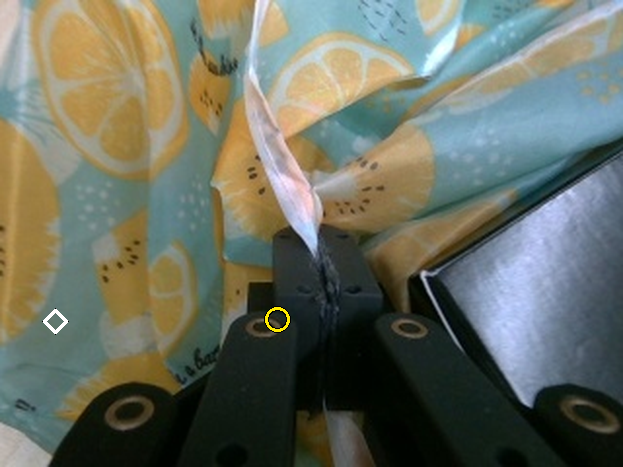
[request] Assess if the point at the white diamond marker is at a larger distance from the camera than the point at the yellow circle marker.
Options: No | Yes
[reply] Yes
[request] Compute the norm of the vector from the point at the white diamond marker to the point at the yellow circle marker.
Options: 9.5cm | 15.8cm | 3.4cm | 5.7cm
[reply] 5.7cm
